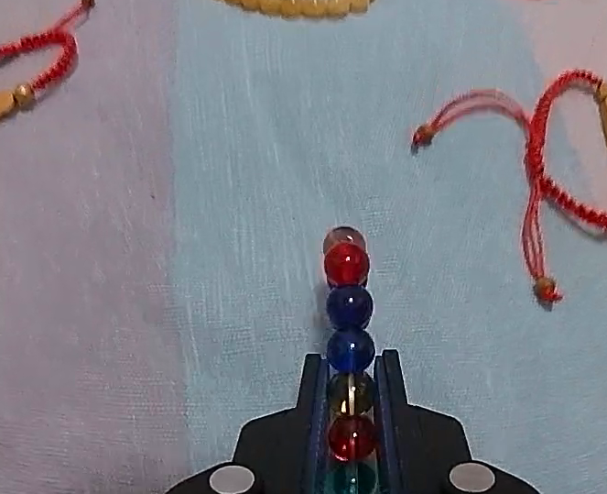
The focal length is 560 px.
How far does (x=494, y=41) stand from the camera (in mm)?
226

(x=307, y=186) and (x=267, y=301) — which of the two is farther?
(x=307, y=186)

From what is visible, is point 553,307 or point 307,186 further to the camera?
point 307,186

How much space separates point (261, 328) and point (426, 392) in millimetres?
50

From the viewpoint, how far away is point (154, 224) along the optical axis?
0.574 feet

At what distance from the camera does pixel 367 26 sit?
0.23m

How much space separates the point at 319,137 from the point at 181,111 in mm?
52

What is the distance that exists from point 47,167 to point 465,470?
16.8cm

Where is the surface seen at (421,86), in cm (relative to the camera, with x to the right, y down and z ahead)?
(4.5, -6.2, 20.9)

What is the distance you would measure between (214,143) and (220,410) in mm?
92

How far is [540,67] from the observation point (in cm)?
21.8

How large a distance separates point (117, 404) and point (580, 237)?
15.7 centimetres

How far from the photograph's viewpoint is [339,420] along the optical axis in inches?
4.52

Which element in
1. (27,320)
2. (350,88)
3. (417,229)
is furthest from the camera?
(350,88)

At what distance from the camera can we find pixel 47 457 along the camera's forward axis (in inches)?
5.38

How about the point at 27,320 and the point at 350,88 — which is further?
the point at 350,88

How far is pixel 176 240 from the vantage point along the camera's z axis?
0.17m

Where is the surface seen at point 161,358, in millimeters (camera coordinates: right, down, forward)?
(-40, 31, 154)

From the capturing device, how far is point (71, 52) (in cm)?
20.5

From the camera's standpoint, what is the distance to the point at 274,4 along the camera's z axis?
0.752 feet

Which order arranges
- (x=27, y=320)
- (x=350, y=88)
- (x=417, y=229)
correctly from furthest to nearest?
(x=350, y=88) > (x=417, y=229) > (x=27, y=320)

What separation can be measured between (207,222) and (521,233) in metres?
0.10

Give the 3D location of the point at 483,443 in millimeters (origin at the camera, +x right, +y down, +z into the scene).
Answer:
(49, 55, 144)
